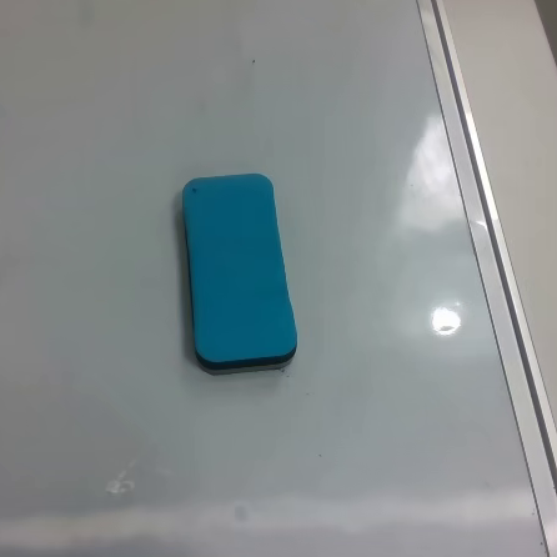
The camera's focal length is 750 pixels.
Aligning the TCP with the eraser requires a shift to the left.
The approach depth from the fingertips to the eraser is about 29.6cm.
